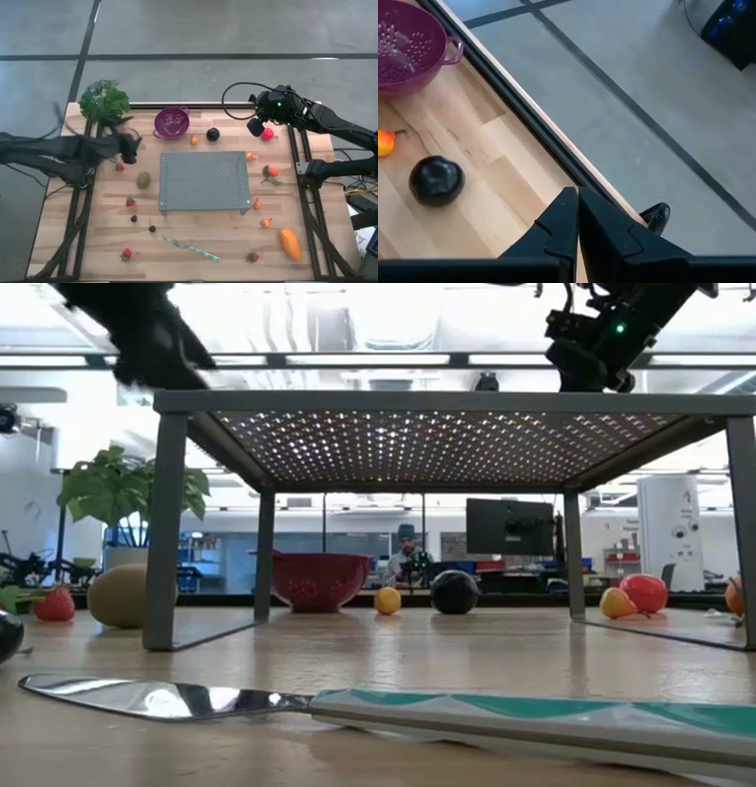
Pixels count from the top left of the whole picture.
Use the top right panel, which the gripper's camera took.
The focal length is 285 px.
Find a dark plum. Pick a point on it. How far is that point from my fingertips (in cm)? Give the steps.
Where the fingertips would meet: at (584, 201), depth ~ 10.9 cm
Dark plum: at (436, 180), depth ~ 30.0 cm
Forward = object depth - fingertip depth = 30.0 - 10.9 = 19.1 cm
Right of the fingertips ~ -13.8 cm
Down from the fingertips ~ 1.1 cm
Distance = sqrt(forward**2 + right**2 + down**2) = sqrt(19.1**2 + (-13.8)**2 + 1.1**2) = 23.6 cm
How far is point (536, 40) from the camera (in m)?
1.820
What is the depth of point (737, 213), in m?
1.551
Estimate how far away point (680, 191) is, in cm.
152.6
